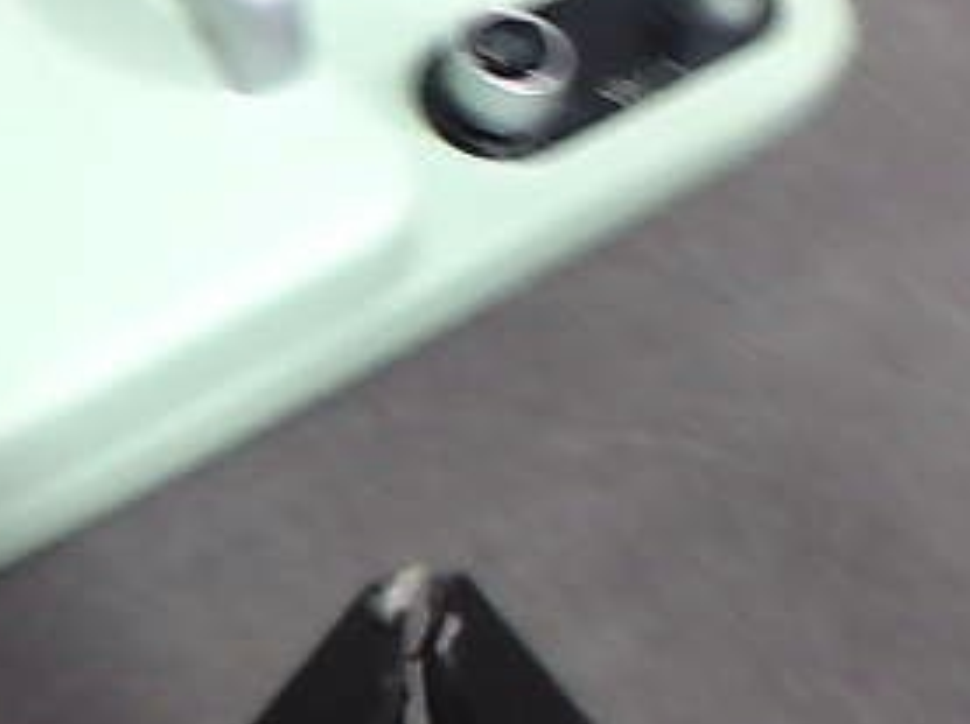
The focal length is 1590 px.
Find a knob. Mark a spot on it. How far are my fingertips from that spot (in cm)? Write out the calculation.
Where the fingertips would meet: pixel (431, 631), depth ~ 12.3 cm
Knob: pixel (513, 64), depth ~ 44.2 cm
Forward = object depth - fingertip depth = 44.2 - 12.3 = 31.9 cm
Right of the fingertips ~ 2.5 cm
Down from the fingertips ~ -8.1 cm
Total distance = sqrt(forward**2 + right**2 + down**2) = sqrt(31.9**2 + 2.5**2 + (-8.1)**2) = 33.0 cm
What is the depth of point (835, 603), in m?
0.439
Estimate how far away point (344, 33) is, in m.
0.465
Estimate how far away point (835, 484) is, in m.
0.462
